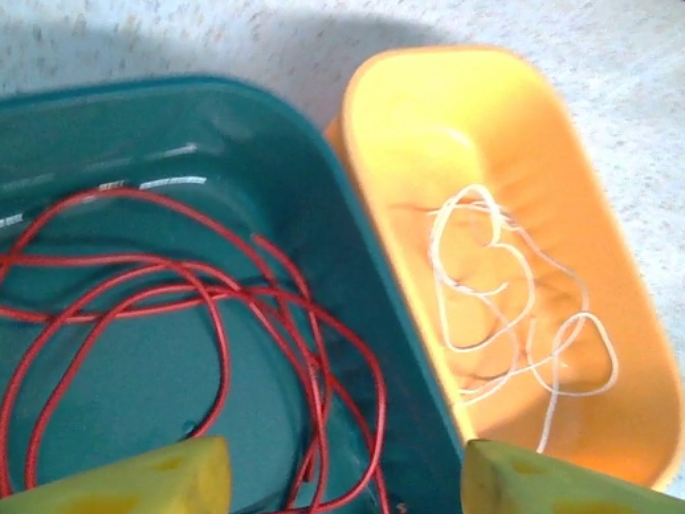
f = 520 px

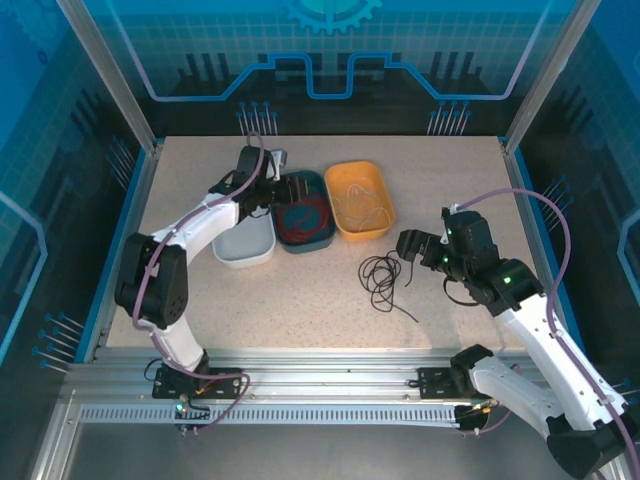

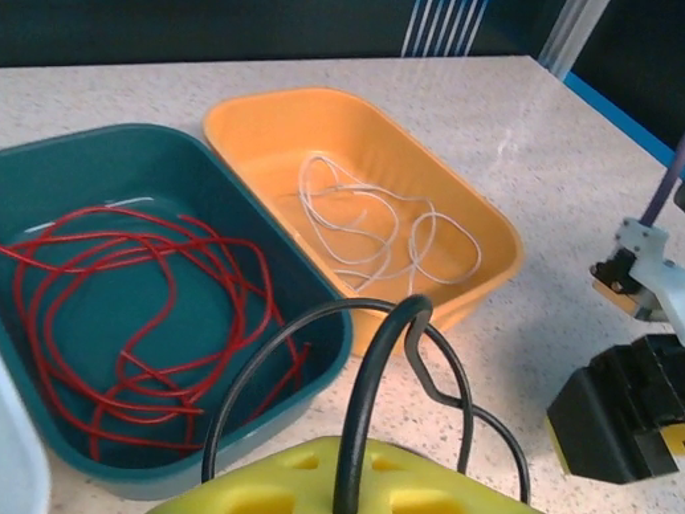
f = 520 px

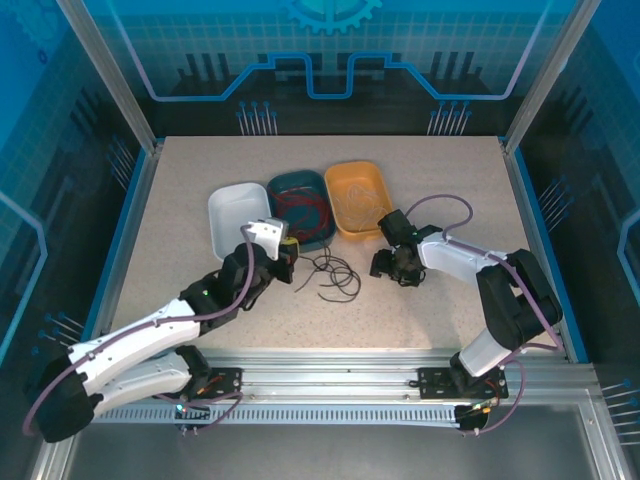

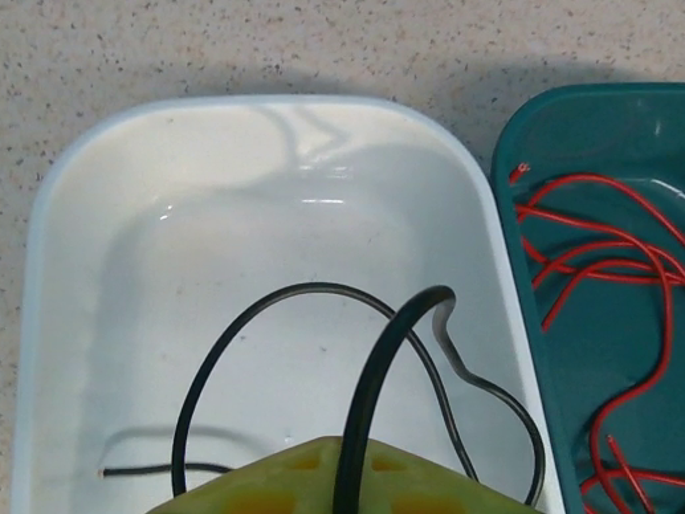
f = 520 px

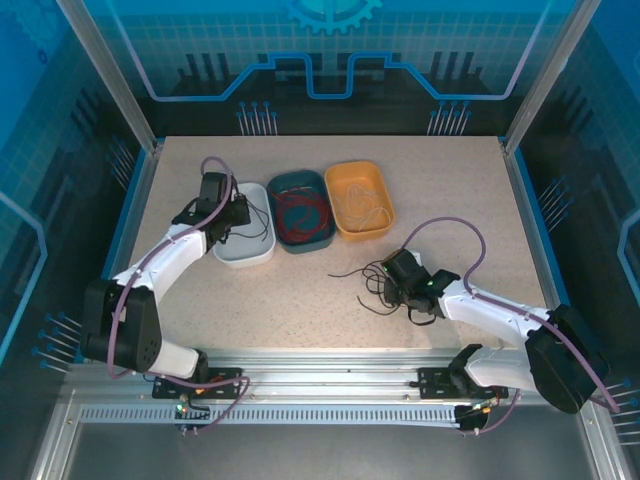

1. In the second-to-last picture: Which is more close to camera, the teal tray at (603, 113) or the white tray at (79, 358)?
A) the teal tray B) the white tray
B
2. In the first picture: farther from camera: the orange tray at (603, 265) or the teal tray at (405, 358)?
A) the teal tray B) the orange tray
B
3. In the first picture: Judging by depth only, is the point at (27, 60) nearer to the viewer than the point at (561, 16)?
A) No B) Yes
B
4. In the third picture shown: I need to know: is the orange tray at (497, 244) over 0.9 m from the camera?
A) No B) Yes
A
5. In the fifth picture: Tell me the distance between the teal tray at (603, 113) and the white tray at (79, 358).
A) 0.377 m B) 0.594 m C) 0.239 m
C
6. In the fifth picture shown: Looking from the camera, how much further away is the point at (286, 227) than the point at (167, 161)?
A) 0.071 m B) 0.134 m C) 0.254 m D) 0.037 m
D
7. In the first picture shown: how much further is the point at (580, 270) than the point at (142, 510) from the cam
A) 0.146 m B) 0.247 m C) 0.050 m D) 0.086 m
B
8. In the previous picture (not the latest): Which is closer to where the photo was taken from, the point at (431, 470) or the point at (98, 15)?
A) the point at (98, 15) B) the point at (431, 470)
B
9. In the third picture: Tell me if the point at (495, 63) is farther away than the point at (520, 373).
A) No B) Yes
B
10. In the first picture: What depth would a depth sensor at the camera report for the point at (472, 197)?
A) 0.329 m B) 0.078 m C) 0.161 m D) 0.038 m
A
